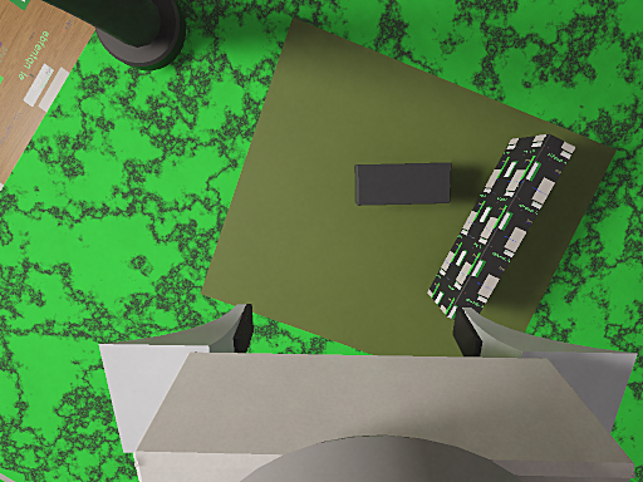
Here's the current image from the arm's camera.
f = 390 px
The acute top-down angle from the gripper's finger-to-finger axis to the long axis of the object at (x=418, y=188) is 2°.
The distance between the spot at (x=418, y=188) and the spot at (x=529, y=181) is 10.5 centimetres.
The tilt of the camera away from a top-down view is 11°.
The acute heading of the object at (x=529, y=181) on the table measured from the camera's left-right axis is 65°.
